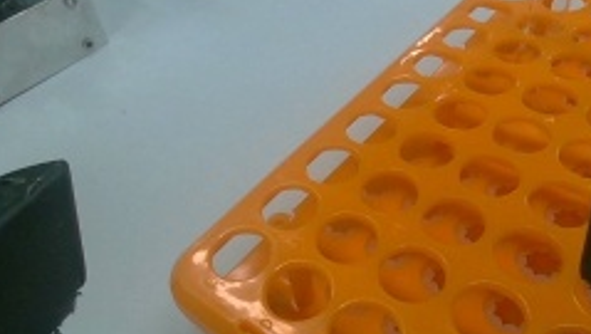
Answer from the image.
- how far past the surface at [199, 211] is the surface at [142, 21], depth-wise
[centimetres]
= 14.4
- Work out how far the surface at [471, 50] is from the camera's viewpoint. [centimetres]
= 21.8
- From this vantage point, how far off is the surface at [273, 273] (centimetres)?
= 15.3
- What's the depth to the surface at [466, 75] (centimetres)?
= 20.7
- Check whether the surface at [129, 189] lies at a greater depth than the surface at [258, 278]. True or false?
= True
